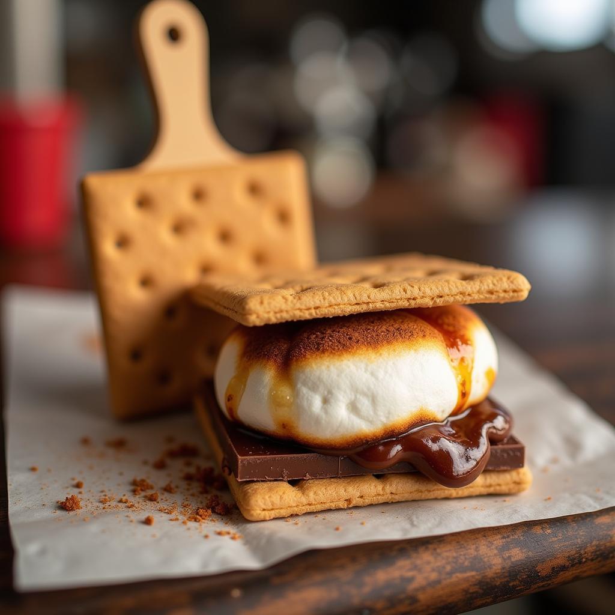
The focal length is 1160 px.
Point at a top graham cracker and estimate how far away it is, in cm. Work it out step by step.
Pixel: (358, 287)
Endpoints: (194, 300), (526, 280)
Size in the image = sqrt((526 - 194)**2 + (300 - 280)**2) = 333 px
Physical size ~ 7.0 cm
Distance from the camera = focal length * physical size / size in the image = 1160 * 7.0 / 333 = 24.4 cm
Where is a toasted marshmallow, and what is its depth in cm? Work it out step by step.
Pixel: (354, 375)
Endpoints: (216, 389), (496, 357)
Size in the image = sqrt((496 - 216)**2 + (389 - 357)**2) = 282 px
Physical size ~ 5.8 cm
Distance from the camera = focal length * physical size / size in the image = 1160 * 5.8 / 282 = 23.9 cm
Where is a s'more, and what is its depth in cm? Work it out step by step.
Pixel: (359, 387)
Endpoints: (197, 399), (494, 377)
Size in the image = sqrt((494 - 197)**2 + (399 - 377)**2) = 298 px
Physical size ~ 6.2 cm
Distance from the camera = focal length * physical size / size in the image = 1160 * 6.2 / 298 = 24.1 cm
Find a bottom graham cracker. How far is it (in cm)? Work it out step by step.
Pixel: (349, 486)
Endpoints: (226, 479), (529, 486)
Size in the image = sqrt((529 - 226)**2 + (486 - 479)**2) = 303 px
Physical size ~ 6.2 cm
Distance from the camera = focal length * physical size / size in the image = 1160 * 6.2 / 303 = 23.7 cm
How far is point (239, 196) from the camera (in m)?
0.305
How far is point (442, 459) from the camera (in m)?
0.236
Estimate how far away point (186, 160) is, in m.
0.303
